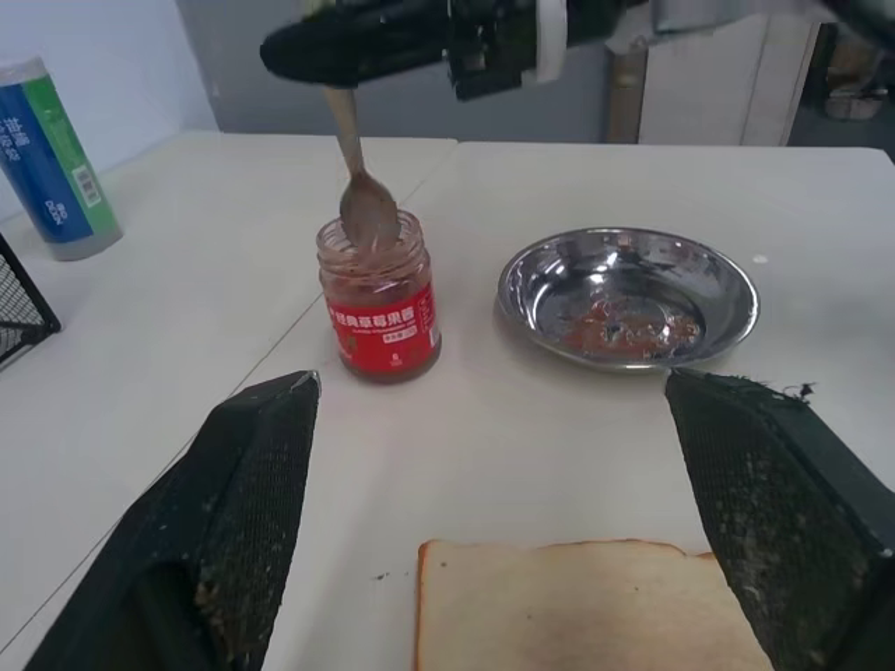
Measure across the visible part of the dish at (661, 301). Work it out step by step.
Physical span ≈ 14.4 cm
Endpoints: (496, 291), (760, 308)
Span in the image = √((760 − 496)² + (308 − 291)²) = 265 px
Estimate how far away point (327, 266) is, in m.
0.28
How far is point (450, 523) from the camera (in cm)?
23.4
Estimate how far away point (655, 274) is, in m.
0.36
